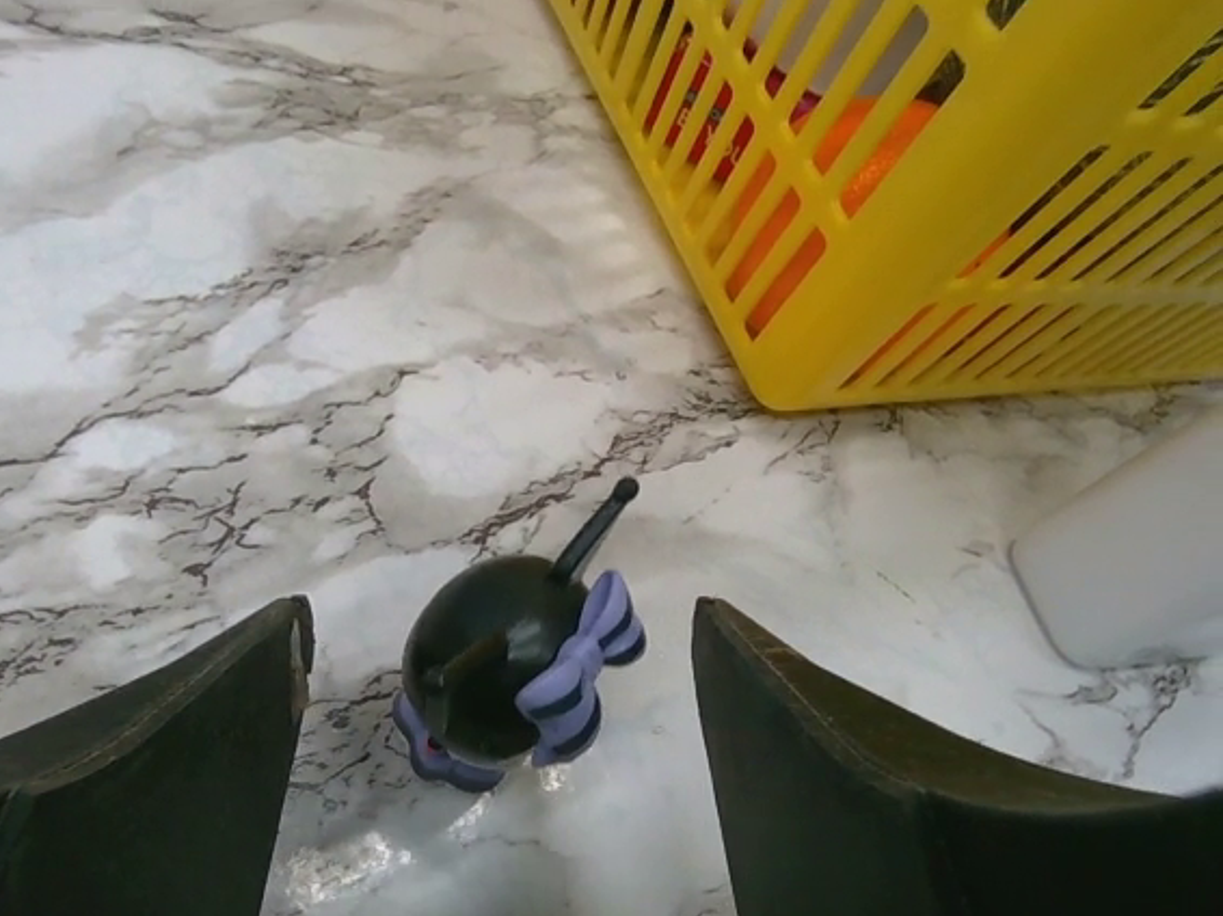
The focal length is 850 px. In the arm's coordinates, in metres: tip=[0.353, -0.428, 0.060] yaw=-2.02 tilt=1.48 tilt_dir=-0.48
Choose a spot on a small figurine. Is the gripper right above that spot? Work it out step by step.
Small figurine: at (511, 647)
Where the gripper would land: (501, 622)
Error right in the image ~ -0.003 m
Error up in the image ~ -0.010 m
Image right, in the arm's axes = (cos(yaw), sin(yaw)) = (cos(-2.02), sin(-2.02)) = (-0.434, -0.901)
Image up, in the arm's axes = (-sin(yaw), cos(yaw)) = (0.901, -0.434)
Move = error right * image right + error up * image up = -0.003 * (-0.434, -0.901) + (-0.010) * (0.901, -0.434) = (-0.008, 0.007) m
Target = tip + move = (0.353, -0.428) + (-0.008, 0.007) = (0.345, -0.421) m
Length of the move = sqrt((-0.008)**2 + 0.007**2) = 0.011 m
Lined up (within 0.02 m)? 0.011 < 0.02, so yes
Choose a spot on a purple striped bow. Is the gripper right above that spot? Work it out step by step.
Purple striped bow: at (558, 701)
Where the gripper would land: (501, 622)
Error right in the image ~ 0.004 m
Error up in the image ~ -0.020 m
Image right, in the arm's axes = (cos(yaw), sin(yaw)) = (cos(-2.02), sin(-2.02)) = (-0.434, -0.901)
Image up, in the arm's axes = (-sin(yaw), cos(yaw)) = (0.901, -0.434)
Move = error right * image right + error up * image up = 0.004 * (-0.434, -0.901) + (-0.020) * (0.901, -0.434) = (-0.020, 0.005) m
Target = tip + move = (0.353, -0.428) + (-0.020, 0.005) = (0.333, -0.423) m
Length of the move = sqrt((-0.020)**2 + 0.005**2) = 0.021 m
Lined up (within 0.02 m)? 0.021 >= 0.02, so no
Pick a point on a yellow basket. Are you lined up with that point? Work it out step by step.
Yellow basket: at (1033, 247)
Where the gripper would land: (501, 622)
Error right in the image ~ 0.118 m
Error up in the image ~ 0.099 m
Image right, in the arm's axes = (cos(yaw), sin(yaw)) = (cos(-2.02), sin(-2.02)) = (-0.434, -0.901)
Image up, in the arm's axes = (-sin(yaw), cos(yaw)) = (0.901, -0.434)
Move = error right * image right + error up * image up = 0.118 * (-0.434, -0.901) + 0.099 * (0.901, -0.434) = (0.038, -0.149) m
Target = tip + move = (0.353, -0.428) + (0.038, -0.149) = (0.391, -0.577) m
Length of the move = sqrt(0.038**2 + (-0.149)**2) = 0.154 m
Lined up (within 0.02 m)? 0.154 >= 0.02, so no
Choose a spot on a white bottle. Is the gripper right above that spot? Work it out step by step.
White bottle: at (1120, 571)
Where the gripper would land: (501, 622)
Error right in the image ~ 0.177 m
Error up in the image ~ 0.049 m
Image right, in the arm's axes = (cos(yaw), sin(yaw)) = (cos(-2.02), sin(-2.02)) = (-0.434, -0.901)
Image up, in the arm's axes = (-sin(yaw), cos(yaw)) = (0.901, -0.434)
Move = error right * image right + error up * image up = 0.177 * (-0.434, -0.901) + 0.049 * (0.901, -0.434) = (-0.033, -0.181) m
Target = tip + move = (0.353, -0.428) + (-0.033, -0.181) = (0.320, -0.609) m
Length of the move = sqrt((-0.033)**2 + (-0.181)**2) = 0.184 m
Lined up (within 0.02 m)? 0.184 >= 0.02, so no
